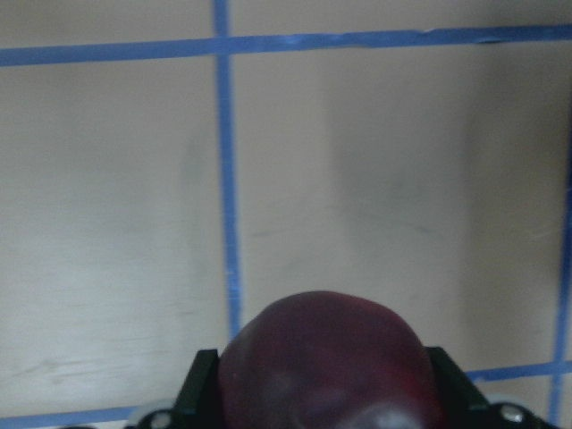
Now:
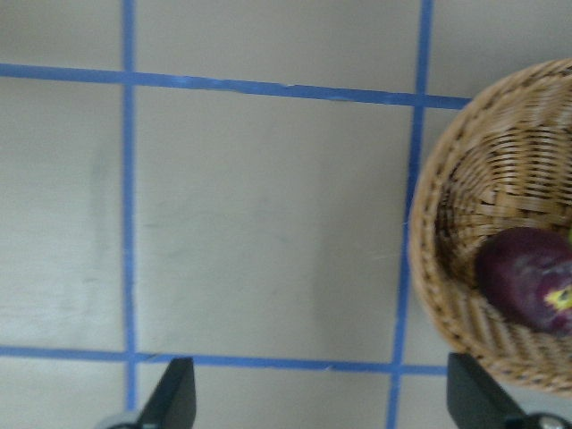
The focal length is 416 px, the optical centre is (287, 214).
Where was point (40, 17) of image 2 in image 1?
out of view
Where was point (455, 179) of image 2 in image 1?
out of view
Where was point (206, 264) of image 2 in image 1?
[332, 275]
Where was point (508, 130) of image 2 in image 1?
out of view
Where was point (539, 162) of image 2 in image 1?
out of view
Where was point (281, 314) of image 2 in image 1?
[425, 323]
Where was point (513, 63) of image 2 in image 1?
out of view
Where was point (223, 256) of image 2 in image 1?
[353, 261]
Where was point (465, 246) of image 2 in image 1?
out of view
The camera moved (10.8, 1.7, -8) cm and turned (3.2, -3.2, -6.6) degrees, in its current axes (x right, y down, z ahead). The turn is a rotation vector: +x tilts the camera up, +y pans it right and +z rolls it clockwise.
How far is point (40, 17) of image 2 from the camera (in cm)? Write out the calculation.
Same point in image 1: out of view, so can't triangulate
Depth by eye ≈ 31.8 cm
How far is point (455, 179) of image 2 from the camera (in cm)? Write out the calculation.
Same point in image 1: out of view, so can't triangulate
Depth by eye ≈ 34.3 cm
